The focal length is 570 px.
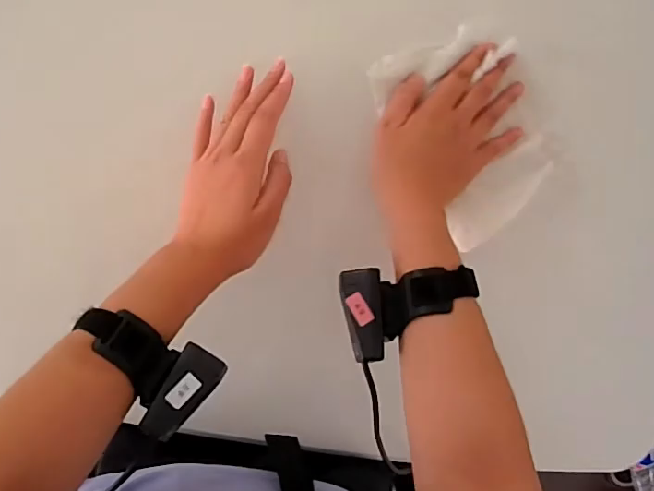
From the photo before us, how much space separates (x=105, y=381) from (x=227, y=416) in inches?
9.04

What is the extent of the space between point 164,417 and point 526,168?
14.55 inches

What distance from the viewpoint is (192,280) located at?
1.233 feet

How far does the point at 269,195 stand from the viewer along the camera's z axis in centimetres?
39.7

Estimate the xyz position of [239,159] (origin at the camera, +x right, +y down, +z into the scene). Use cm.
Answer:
(-6.0, -6.0, 38.6)

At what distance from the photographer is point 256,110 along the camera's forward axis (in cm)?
40.2

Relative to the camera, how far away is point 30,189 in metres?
0.865

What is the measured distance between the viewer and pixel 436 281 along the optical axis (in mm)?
403

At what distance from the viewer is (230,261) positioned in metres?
0.395

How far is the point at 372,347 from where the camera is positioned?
16.07 inches

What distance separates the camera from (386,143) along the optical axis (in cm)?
44.6

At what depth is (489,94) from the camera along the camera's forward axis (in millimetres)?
468

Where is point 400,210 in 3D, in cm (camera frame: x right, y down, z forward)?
(5.7, -2.7, 43.9)

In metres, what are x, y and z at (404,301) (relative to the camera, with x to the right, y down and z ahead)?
(0.058, 0.041, 0.415)

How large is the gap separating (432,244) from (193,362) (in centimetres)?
20.2
